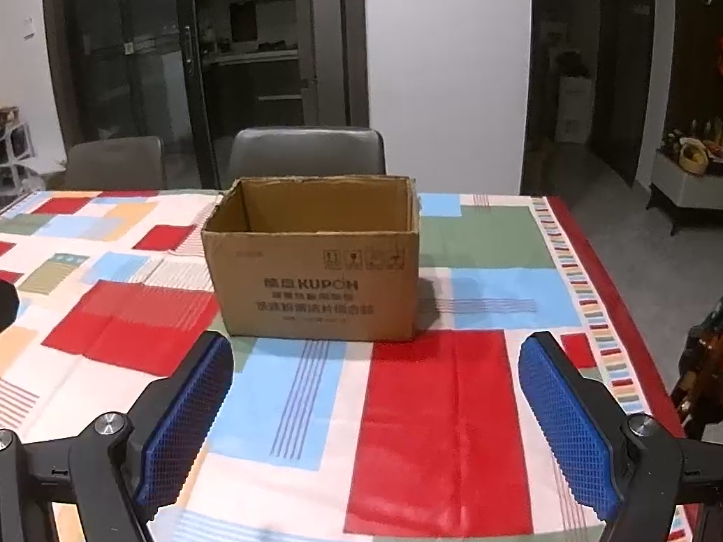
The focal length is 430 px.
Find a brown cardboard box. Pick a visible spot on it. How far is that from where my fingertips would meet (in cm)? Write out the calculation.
Where the fingertips would meet: at (379, 333), depth ≈ 12.9 cm
Brown cardboard box: at (305, 258), depth ≈ 43.9 cm
Ahead = object depth - fingertip depth = 43.9 - 12.9 = 31.0 cm
Right of the fingertips ≈ -7.4 cm
Down from the fingertips ≈ 0.9 cm
Straight-line distance = √(ahead² + right² + down²) = √(31.0² + (-7.4)² + 0.9²) = 31.9 cm
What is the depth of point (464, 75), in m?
1.484
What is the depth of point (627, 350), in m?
0.443
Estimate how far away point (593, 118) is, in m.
3.328
